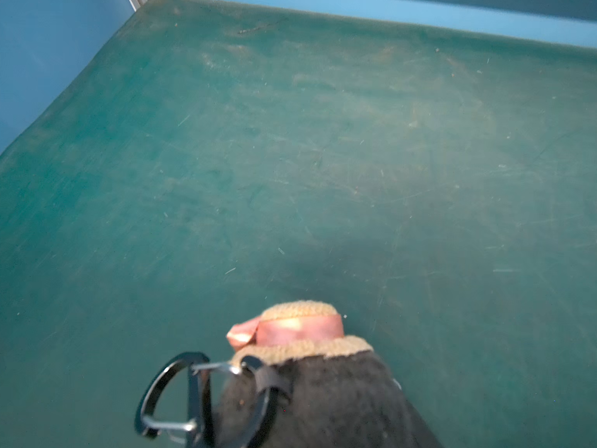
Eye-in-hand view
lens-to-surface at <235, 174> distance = 22 centimeters.
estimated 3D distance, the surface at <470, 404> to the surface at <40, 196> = 34 centimeters.
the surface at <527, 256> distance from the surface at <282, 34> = 30 centimeters.
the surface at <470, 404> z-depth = 13 centimeters.
